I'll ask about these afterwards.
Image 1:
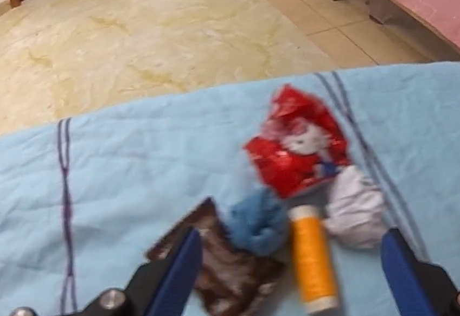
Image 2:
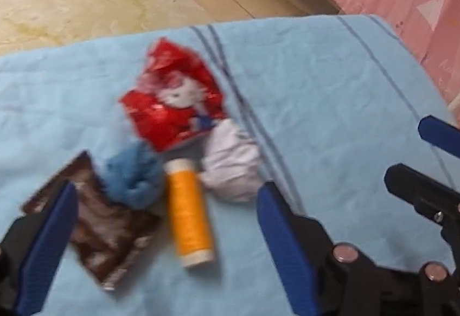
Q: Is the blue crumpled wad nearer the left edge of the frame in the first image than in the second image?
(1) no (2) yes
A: 1
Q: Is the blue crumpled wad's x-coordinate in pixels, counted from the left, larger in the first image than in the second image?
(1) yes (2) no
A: 1
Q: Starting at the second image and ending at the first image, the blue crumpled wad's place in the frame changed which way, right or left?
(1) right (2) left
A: 1
